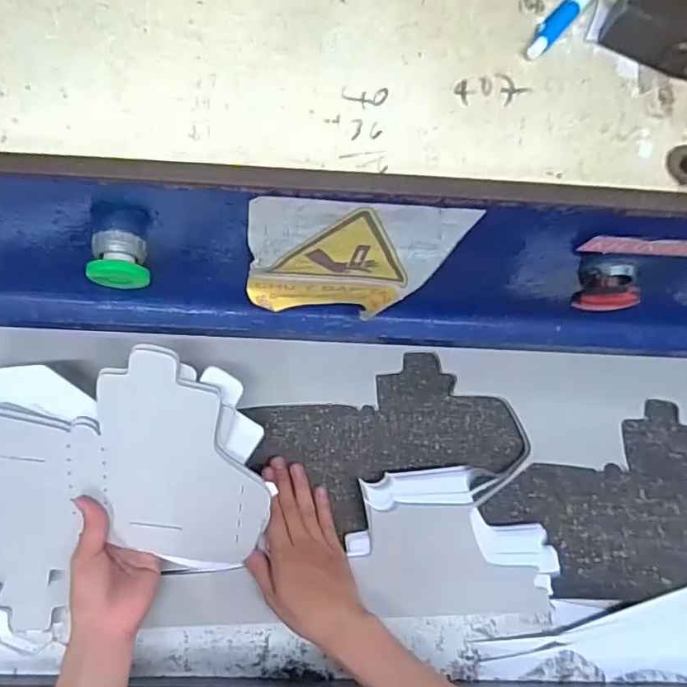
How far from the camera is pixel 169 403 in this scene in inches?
17.17

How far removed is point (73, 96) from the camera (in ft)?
0.938

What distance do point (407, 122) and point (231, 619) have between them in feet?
1.594

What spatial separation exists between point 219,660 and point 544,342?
455 millimetres

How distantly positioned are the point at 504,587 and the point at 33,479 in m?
0.489

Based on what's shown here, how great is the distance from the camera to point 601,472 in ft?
1.943

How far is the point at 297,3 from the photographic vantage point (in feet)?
1.057

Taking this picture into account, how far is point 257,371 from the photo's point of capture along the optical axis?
555 mm

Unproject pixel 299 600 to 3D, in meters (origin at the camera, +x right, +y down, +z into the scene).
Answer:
(-0.041, 0.238, 0.460)

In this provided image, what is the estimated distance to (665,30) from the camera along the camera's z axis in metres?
0.331

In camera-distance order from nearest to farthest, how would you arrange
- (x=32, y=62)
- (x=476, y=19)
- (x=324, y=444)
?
1. (x=32, y=62)
2. (x=476, y=19)
3. (x=324, y=444)

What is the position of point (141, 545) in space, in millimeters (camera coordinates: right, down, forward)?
(-186, 187, 449)

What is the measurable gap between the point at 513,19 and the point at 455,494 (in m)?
0.388

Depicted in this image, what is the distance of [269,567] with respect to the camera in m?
0.487

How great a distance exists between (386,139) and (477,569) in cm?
43.5

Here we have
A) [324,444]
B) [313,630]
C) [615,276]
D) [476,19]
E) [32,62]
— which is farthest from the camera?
[324,444]

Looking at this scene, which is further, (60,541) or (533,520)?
(533,520)

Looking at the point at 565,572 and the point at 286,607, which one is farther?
the point at 565,572

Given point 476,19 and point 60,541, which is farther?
point 60,541

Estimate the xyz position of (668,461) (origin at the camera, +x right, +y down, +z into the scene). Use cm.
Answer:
(34.7, 13.5, 61.4)

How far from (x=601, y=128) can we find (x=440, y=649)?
0.500 meters

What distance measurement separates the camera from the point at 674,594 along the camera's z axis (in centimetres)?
59.1

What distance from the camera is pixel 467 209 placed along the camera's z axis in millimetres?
310
